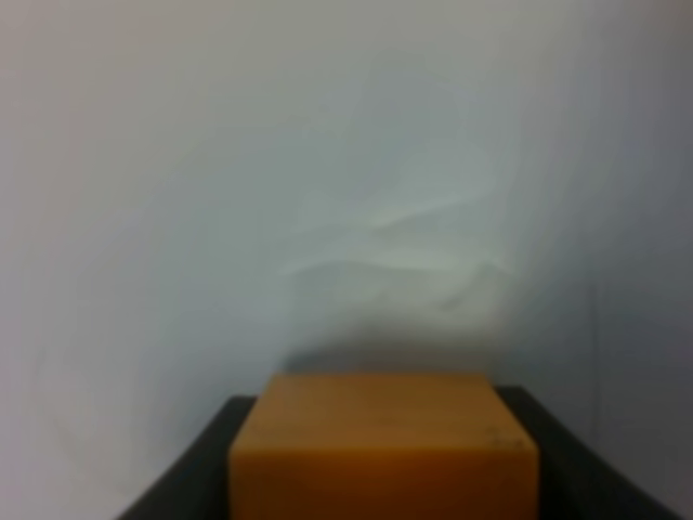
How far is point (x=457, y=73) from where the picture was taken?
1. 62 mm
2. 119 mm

2.

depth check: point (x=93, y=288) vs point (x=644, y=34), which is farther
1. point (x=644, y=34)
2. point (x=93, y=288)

2.

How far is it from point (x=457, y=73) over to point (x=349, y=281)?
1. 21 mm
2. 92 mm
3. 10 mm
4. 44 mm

4.

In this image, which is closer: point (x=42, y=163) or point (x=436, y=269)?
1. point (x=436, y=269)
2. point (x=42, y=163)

1.

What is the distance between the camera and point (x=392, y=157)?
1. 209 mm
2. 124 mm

2.

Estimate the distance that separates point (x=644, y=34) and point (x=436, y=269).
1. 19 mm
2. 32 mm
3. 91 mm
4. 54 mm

4.

